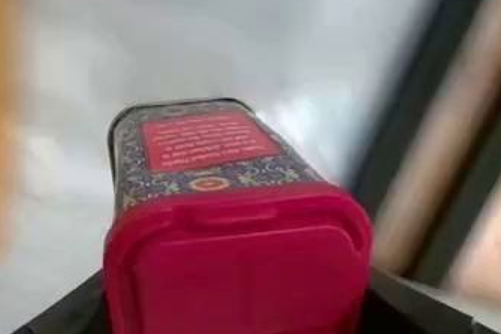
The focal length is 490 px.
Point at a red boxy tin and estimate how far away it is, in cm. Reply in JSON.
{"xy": [232, 288], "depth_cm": 8.3}
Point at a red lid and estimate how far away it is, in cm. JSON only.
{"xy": [154, 324], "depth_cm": 8.3}
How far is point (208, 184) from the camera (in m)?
0.085
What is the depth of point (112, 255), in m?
0.079
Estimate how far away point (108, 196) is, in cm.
25.9
